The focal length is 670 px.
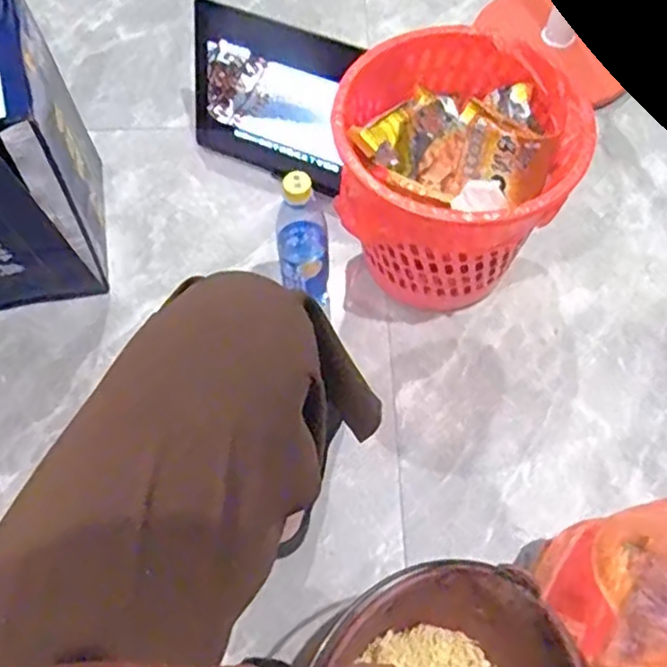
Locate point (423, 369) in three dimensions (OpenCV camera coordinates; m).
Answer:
(0.118, 0.047, 0.872)

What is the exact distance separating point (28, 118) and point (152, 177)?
387mm

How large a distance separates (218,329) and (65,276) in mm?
600

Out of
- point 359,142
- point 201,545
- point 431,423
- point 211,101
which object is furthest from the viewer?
point 211,101

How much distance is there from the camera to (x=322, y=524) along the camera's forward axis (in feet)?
2.57

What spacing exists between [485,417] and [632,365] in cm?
21.3

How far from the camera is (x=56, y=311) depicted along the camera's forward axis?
2.992ft

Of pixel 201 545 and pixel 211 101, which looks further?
pixel 211 101

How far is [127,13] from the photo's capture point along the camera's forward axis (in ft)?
4.09

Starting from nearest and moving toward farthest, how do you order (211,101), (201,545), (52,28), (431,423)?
(201,545) → (431,423) → (211,101) → (52,28)

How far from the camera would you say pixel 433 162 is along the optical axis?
78.4 cm

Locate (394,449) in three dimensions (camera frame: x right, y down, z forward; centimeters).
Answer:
(7.6, 14.3, 82.3)

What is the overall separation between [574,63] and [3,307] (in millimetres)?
961

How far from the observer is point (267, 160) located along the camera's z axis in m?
1.02

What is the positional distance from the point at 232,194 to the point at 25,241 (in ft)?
1.05

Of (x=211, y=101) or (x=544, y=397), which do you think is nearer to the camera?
(x=544, y=397)

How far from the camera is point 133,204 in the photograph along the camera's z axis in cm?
101.6

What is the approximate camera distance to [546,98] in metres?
0.76

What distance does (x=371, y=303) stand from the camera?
0.92 m

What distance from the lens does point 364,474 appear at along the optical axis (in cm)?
80.7

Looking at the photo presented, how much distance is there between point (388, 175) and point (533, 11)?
0.65 m

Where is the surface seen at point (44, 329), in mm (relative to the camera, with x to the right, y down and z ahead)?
(-392, -5, 904)
